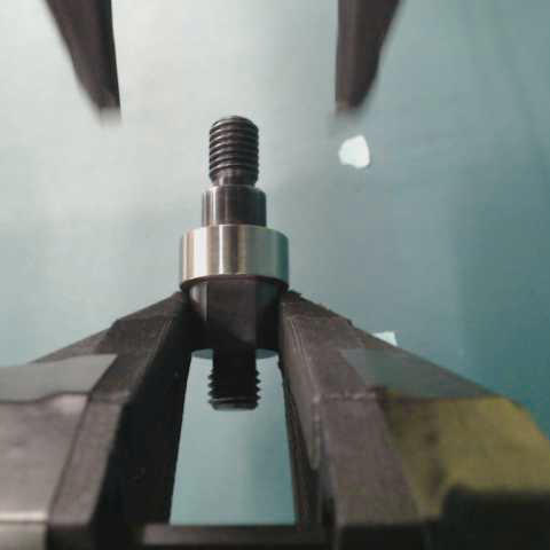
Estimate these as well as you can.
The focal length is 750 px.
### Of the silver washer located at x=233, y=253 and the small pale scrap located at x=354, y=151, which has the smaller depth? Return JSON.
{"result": "silver washer"}

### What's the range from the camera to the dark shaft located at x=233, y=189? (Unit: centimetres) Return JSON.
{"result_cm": 15.9}

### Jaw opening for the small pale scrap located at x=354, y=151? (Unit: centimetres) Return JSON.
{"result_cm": 1.2}

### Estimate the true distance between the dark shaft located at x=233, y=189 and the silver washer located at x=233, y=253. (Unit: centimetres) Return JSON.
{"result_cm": 1.5}

